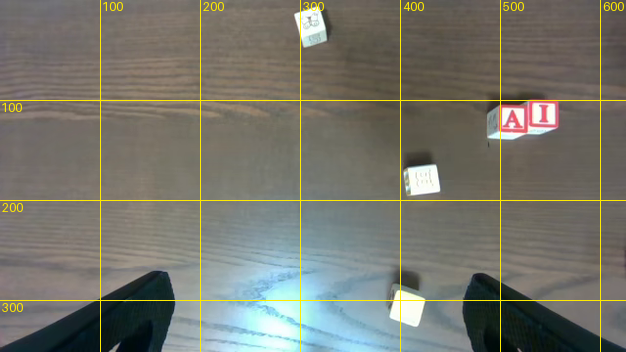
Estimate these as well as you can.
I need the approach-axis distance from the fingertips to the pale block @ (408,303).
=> Only counting the approach direction, the pale block @ (408,303) is forward of the fingertip plane by 0.164 metres.
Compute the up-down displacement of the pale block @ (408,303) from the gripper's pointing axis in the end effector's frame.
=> In the gripper frame, the vertical correction needed to align with the pale block @ (408,303) is 0.188 metres down.
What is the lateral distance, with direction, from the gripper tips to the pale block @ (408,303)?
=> Laterally, the pale block @ (408,303) lies away from the gripper tips by 0.096 metres right.
